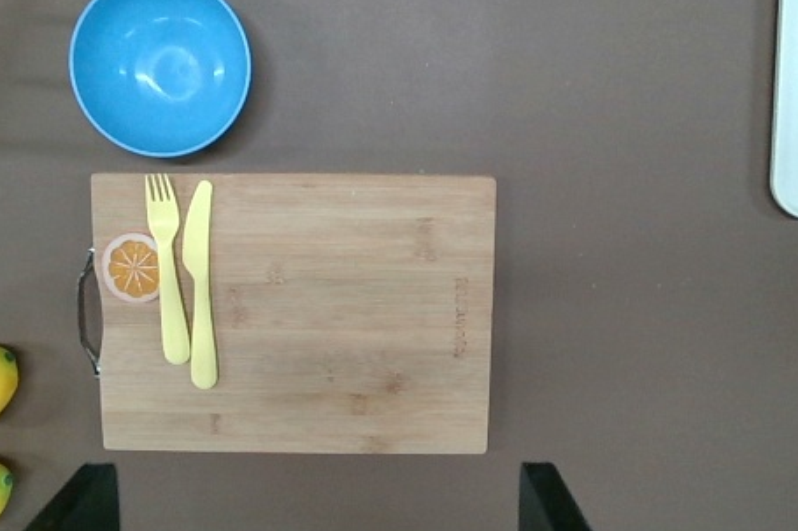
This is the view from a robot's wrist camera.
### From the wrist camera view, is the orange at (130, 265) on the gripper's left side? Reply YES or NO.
YES.

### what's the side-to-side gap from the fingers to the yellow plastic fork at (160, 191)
6.0 inches left.

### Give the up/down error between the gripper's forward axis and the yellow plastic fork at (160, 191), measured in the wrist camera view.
2.0 inches up.

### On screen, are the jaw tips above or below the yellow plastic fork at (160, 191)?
Below.

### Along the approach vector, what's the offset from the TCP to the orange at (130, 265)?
15.3 inches.

